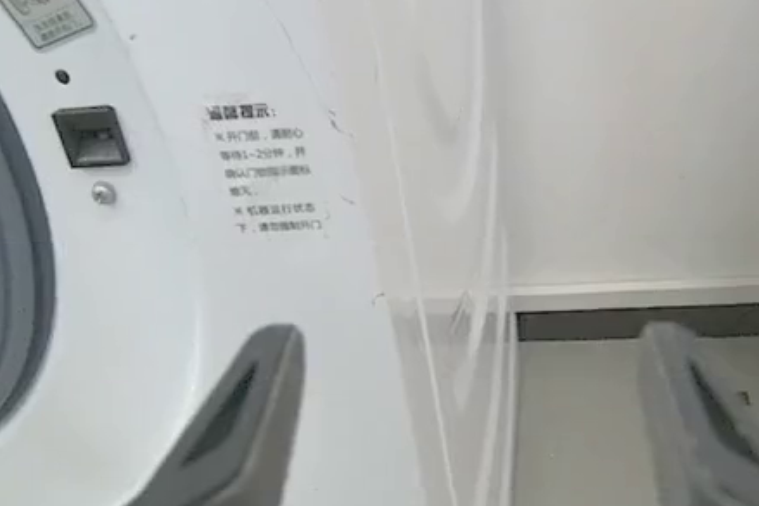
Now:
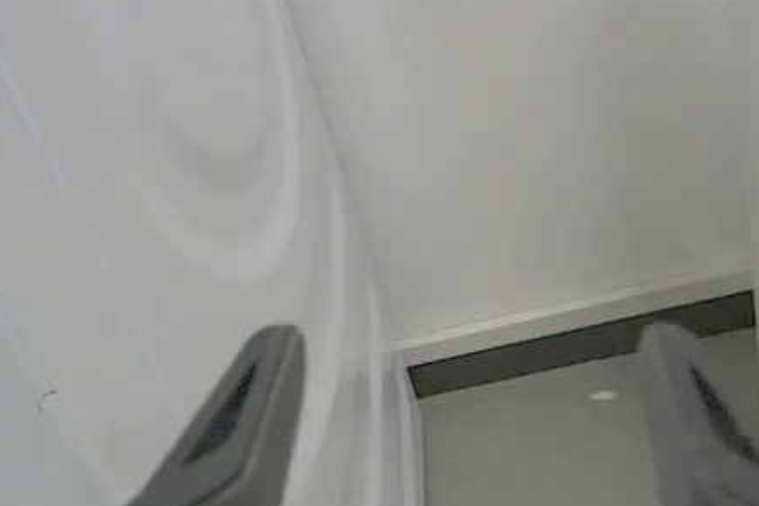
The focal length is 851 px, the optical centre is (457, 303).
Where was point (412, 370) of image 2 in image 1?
[519, 315]
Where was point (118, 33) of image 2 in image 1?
[415, 16]
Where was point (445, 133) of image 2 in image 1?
[596, 110]
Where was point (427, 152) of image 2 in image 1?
[577, 124]
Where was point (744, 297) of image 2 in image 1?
out of view
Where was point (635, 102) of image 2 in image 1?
out of view
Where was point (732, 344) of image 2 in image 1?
out of view
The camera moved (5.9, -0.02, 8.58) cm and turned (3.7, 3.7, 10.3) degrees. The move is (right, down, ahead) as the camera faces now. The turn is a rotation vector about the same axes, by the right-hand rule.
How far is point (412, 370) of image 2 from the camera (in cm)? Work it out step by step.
In image 1: (519, 315)
Lens distortion: small
With the camera's turn undone = (519, 315) rotated by (-3.7, -3.7, -10.3) degrees = (470, 363)
Parallax in x = 470 − 412 = 58 px
Pixels from centre = 470 − 457 = 13 px
Depth = (focal length × move right − pixels from centre × move ahead) ÷ parallax = (851 × 5.9 − 13 × 8.58) ÷ 58 = (5020.9 − 111.54) ÷ 58 = 4909.36 ÷ 58 = 84.6 cm
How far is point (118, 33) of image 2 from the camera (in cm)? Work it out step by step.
In image 1: (415, 16)
Lens distortion: small
With the camera's turn undone = (415, 16) rotated by (-3.7, -3.7, -10.3) degrees = (316, 91)
Parallax in x = 316 − 118 = 198 px
Pixels from centre = 316 − 457 = -141 px
Depth = (focal length × move right − pixels from centre × move ahead) ÷ parallax = (851 × 5.9 − (-141) × 8.58) ÷ 198 = (5020.9 − (-1209.78)) ÷ 198 = 6230.68 ÷ 198 = 31.5 cm
